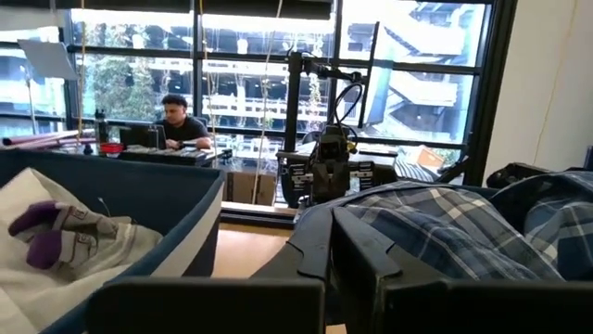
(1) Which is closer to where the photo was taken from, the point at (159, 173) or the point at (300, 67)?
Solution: The point at (159, 173)
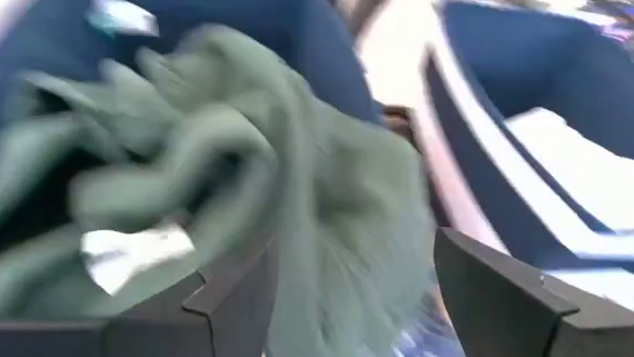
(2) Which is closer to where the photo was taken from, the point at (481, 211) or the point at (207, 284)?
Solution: The point at (207, 284)
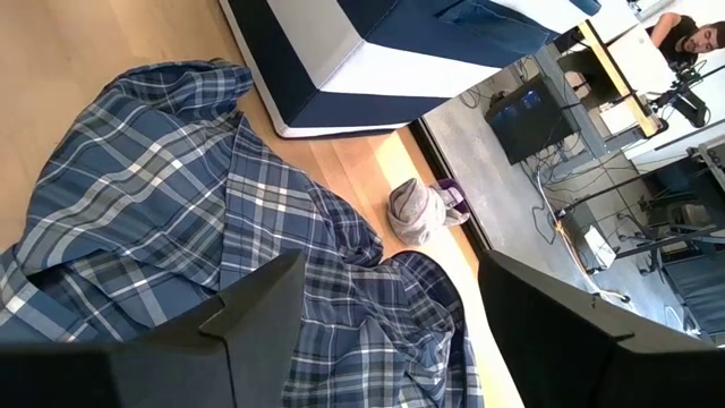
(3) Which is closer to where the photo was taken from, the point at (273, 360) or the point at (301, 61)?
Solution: The point at (273, 360)
